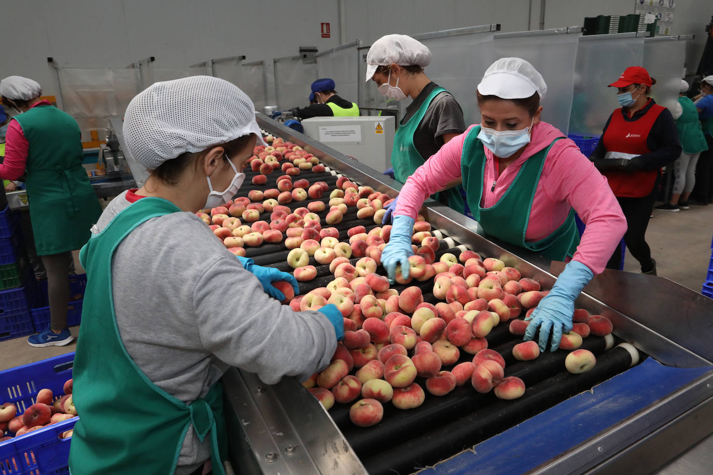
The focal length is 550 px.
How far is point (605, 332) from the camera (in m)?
1.451
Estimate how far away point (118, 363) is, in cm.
107.1
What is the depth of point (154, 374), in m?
1.090
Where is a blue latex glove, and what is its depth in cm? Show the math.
Position in the image: (558, 306)
Edges: (537, 343), (581, 263)
Apparent size = sqrt((581 - 537)^2 + (343 - 263)^2) = 91 px
True size: about 24.0 cm
Distance from the camera = focal length * true size / apparent size = 550 * 24.0 / 91 = 145.1 cm
